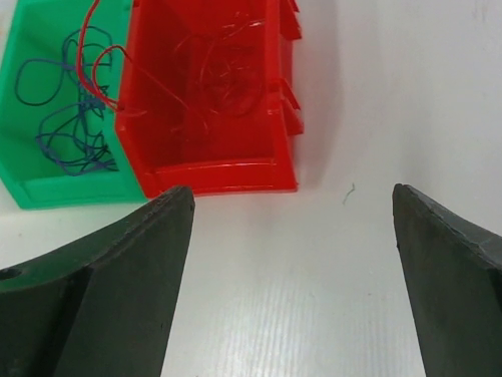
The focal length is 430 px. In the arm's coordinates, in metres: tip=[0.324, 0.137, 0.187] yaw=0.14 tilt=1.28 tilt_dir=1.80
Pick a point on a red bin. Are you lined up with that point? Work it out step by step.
Red bin: at (209, 117)
Spot straight below the gripper: (359, 255)
Gap right in the picture ~ -0.121 m
Gap up in the picture ~ 0.120 m
Picture right, in the arm's axes = (cos(yaw), sin(yaw)) = (cos(0.14), sin(0.14)) = (0.990, 0.140)
Picture up, in the arm's axes = (-sin(yaw), cos(yaw)) = (-0.140, 0.990)
Move = gap right * picture right + gap up * picture up = -0.121 * (0.990, 0.140) + 0.120 * (-0.140, 0.990) = (-0.137, 0.102) m
Goal = tip + move = (0.324, 0.137) + (-0.137, 0.102) = (0.187, 0.239) m
Length of the move = sqrt((-0.137)**2 + 0.102**2) = 0.171 m
Lined up (within 0.02 m)? 0.171 >= 0.02, so no
